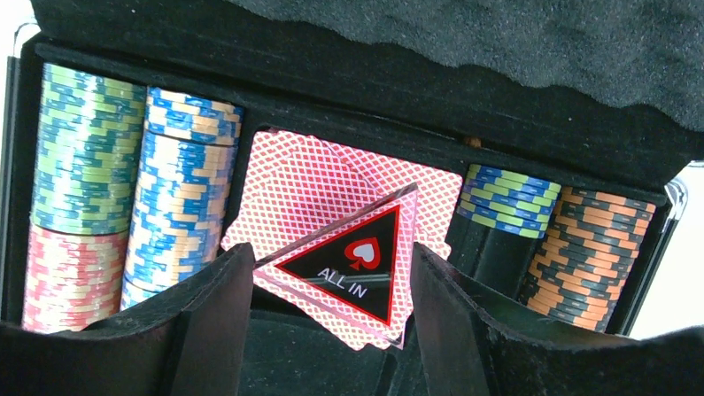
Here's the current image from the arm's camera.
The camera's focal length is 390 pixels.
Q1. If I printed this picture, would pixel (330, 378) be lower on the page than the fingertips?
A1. Yes.

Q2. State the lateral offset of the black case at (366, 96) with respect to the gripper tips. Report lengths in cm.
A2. Roughly 1.5cm to the right.

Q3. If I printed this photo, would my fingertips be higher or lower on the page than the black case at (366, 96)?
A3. In the photo, the fingertips appear lower than the black case at (366, 96).

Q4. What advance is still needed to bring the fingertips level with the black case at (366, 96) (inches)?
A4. About 2.4in along the axis.

